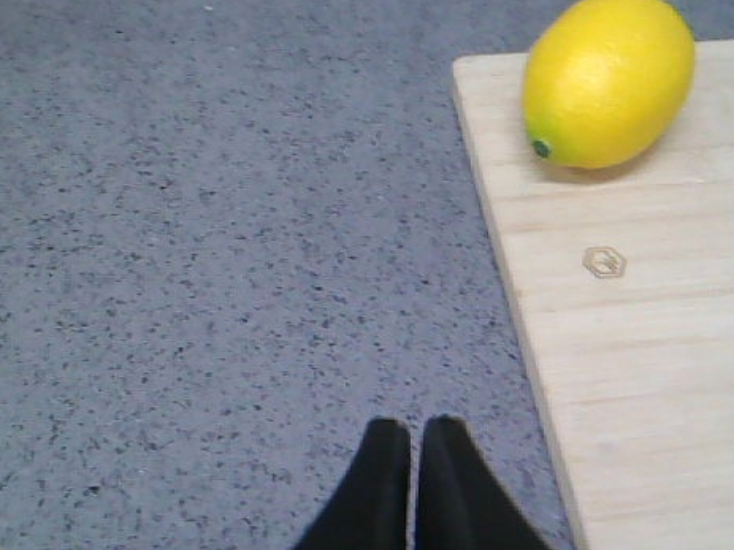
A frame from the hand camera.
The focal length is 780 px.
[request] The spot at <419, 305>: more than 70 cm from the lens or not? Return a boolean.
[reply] False
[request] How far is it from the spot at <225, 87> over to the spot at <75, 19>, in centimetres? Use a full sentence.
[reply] Going straight from the spot at <225, 87> to the spot at <75, 19> covers 10.5 cm.
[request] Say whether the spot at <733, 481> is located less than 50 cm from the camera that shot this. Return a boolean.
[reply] True
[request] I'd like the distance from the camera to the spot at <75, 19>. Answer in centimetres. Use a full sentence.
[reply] The spot at <75, 19> lies at roughly 44.9 cm from the camera.
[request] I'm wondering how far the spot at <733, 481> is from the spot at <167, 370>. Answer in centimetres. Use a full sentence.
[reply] The segment joining the spot at <167, 370> and the spot at <733, 481> has a length of 21.2 cm.
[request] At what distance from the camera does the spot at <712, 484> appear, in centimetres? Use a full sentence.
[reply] The picture puts the spot at <712, 484> at a depth of 26.3 cm.
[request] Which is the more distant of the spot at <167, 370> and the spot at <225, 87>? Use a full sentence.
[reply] Looking at the spot at <167, 370> and the spot at <225, 87>, the one further back is the spot at <225, 87>.
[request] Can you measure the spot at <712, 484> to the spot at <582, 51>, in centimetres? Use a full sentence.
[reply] The Euclidean distance from the spot at <712, 484> to the spot at <582, 51> measures 17.2 cm.
